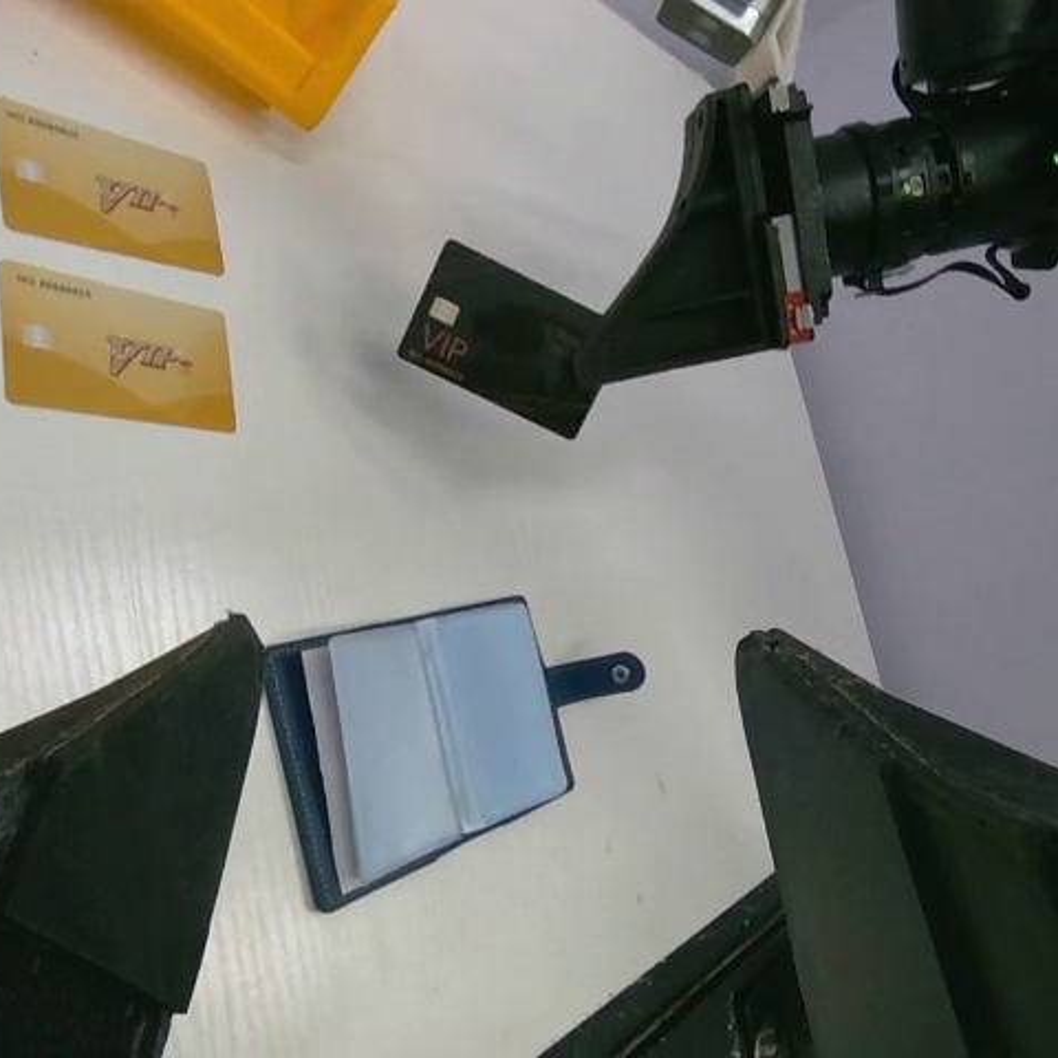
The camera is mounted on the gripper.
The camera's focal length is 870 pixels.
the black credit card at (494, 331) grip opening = 0.071 m
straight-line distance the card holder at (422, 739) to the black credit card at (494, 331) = 0.176 m
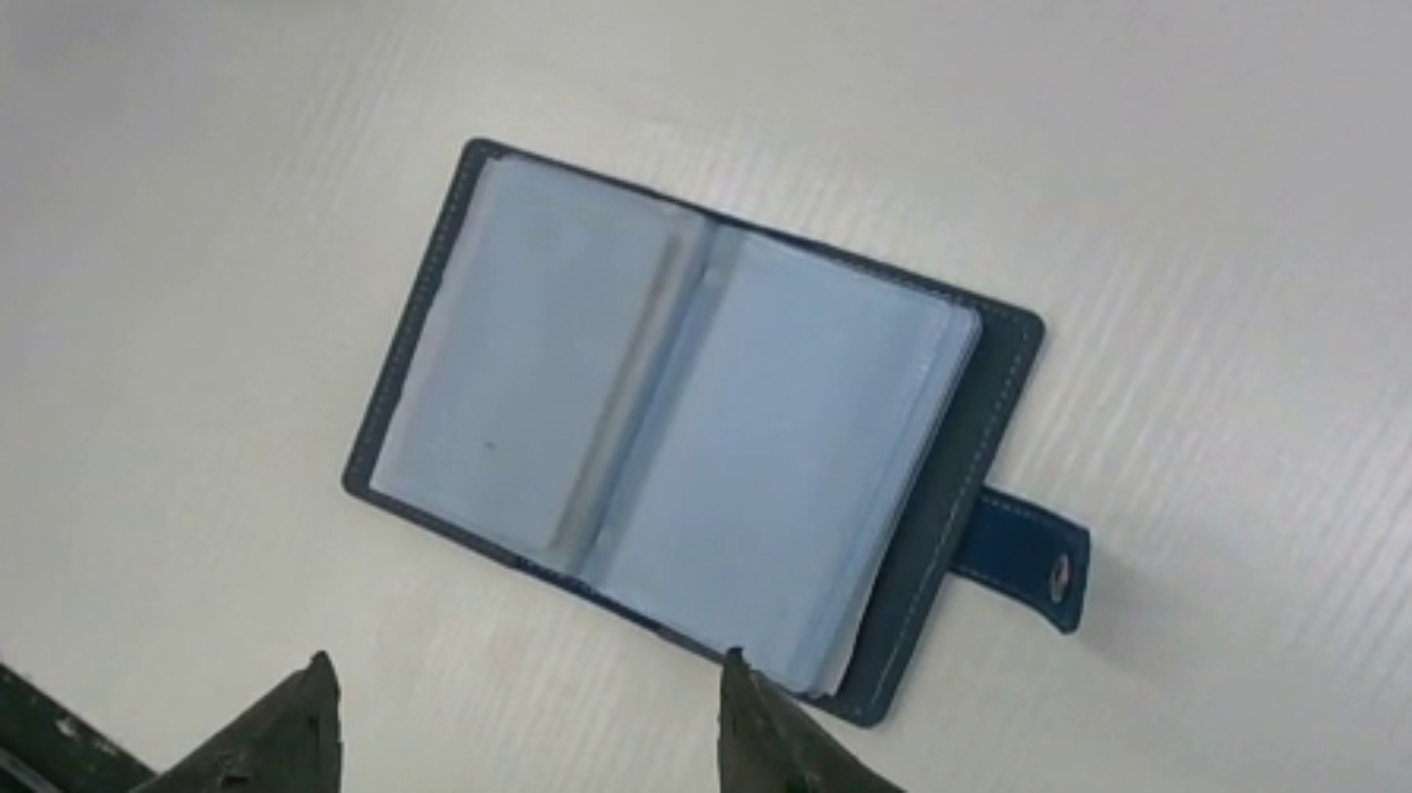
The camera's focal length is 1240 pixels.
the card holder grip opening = 0.100 m
